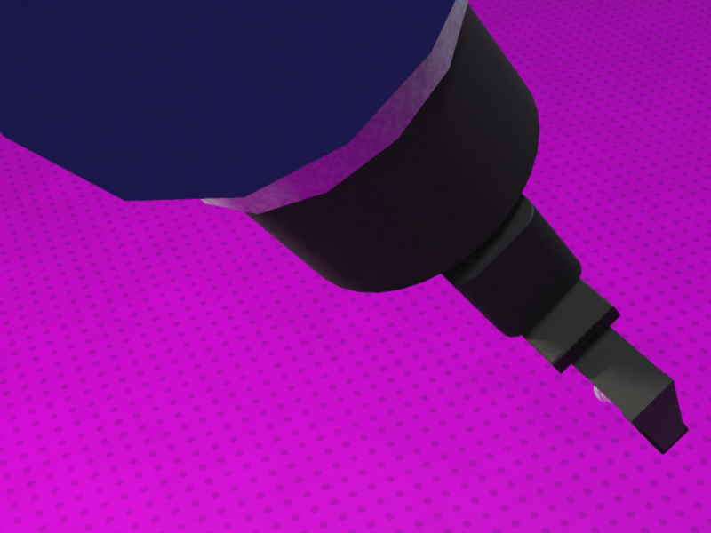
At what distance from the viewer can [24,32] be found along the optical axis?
0.126 metres

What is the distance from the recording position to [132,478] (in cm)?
76.6

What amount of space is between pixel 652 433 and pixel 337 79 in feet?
0.466

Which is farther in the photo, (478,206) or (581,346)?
(581,346)

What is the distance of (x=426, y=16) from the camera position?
173mm

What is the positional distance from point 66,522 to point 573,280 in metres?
0.588

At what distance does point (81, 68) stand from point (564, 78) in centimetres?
112.0

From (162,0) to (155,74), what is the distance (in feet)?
0.034

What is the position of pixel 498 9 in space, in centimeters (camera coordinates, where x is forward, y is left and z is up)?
(135.5, -19.0, 34.3)

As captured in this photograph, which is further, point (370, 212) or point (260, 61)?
point (370, 212)

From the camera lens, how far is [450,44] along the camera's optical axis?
0.639ft

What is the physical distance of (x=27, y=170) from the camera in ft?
3.644

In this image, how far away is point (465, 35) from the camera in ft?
0.676

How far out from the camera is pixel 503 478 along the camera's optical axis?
74.6 cm

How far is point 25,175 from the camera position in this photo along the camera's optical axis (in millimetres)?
1103

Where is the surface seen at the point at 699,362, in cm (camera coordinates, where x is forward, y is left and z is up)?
(82.5, -28.0, -7.8)

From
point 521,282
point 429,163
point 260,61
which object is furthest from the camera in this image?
point 521,282

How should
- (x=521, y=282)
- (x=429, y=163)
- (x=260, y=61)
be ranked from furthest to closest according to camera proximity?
(x=521, y=282)
(x=429, y=163)
(x=260, y=61)

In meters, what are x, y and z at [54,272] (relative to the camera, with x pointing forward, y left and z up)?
(0.967, 0.286, -0.005)

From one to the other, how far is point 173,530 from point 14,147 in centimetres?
59.0

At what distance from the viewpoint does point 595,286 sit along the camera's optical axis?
906 mm

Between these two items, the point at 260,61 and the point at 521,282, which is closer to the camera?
the point at 260,61

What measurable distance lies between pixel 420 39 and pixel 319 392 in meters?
0.666
